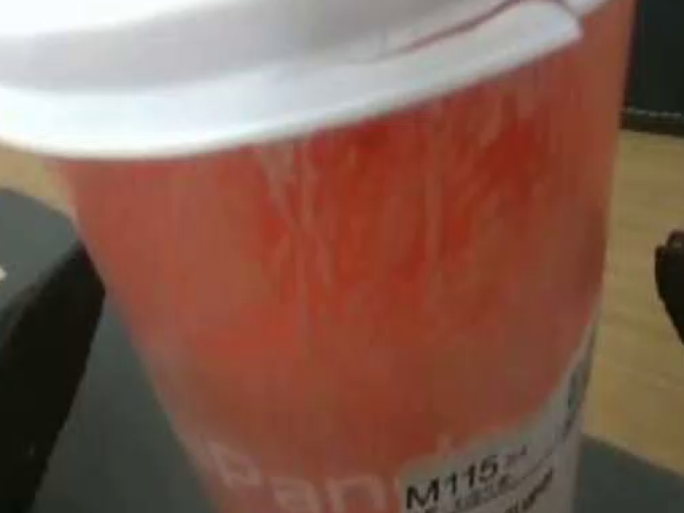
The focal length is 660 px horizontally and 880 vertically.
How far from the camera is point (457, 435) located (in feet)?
0.285

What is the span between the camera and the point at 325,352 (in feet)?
0.242

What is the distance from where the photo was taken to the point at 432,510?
94mm

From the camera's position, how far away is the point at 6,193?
38.4 centimetres

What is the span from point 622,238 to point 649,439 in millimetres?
77

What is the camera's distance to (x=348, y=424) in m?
0.082

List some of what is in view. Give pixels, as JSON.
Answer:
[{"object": "cup", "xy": [353, 333]}]

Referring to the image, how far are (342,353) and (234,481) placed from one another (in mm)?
35

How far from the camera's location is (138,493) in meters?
0.234

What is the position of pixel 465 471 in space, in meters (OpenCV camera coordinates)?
(0.017, 0.023, 0.092)

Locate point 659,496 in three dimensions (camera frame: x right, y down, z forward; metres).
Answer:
(0.095, 0.054, 0.196)

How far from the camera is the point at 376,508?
0.093 m

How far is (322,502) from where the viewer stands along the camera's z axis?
0.094 meters
